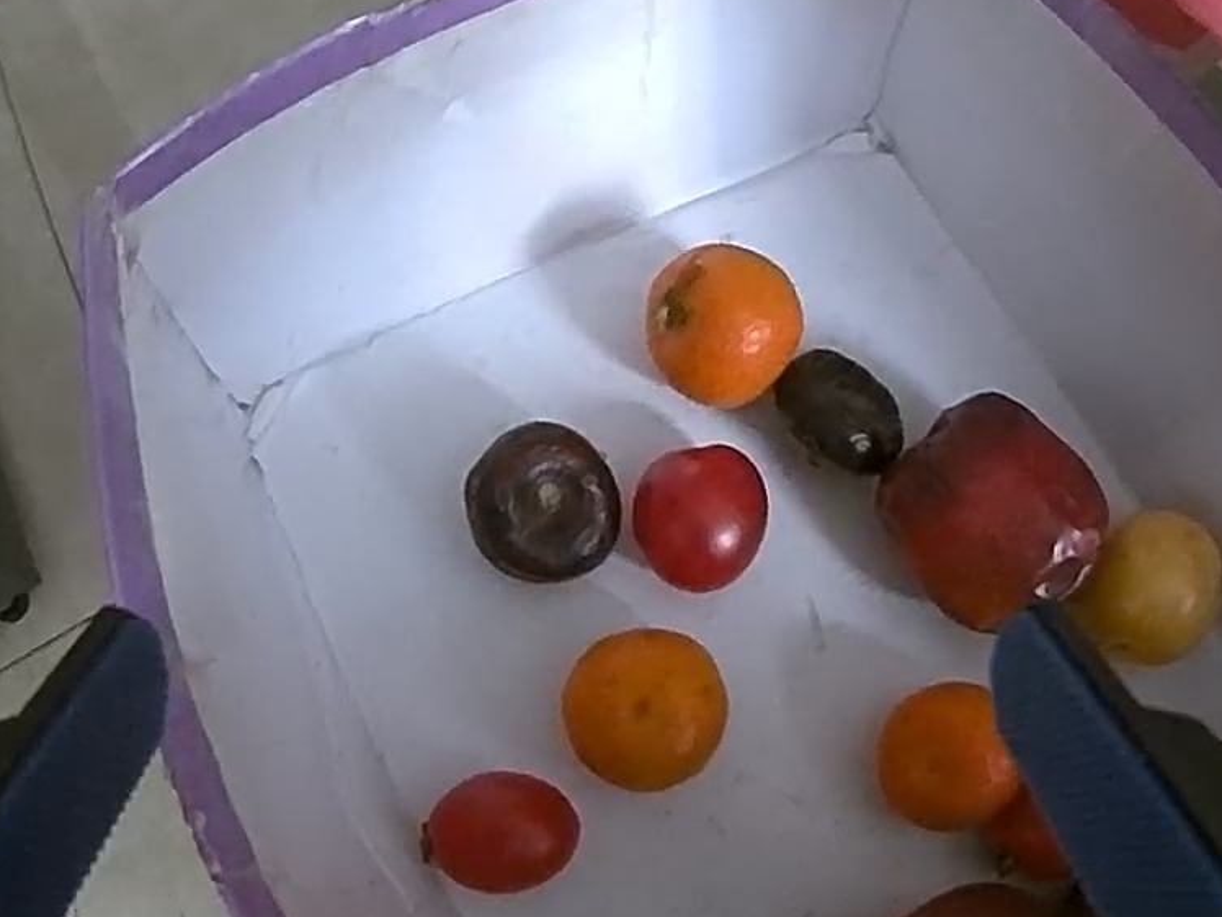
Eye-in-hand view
Input: Along the camera's left-right direction, which way would the yellow round fruit at pixel <1155, 585> have to move to get farther from the dark purple wrinkled fruit at pixel <543, 499>: left or right?
Output: right
Input: Rotate the picture so its right edge becomes the top. Is the round orange at pixel <722, 324> now above or below the yellow round fruit at pixel <1155, 585>?
Output: below
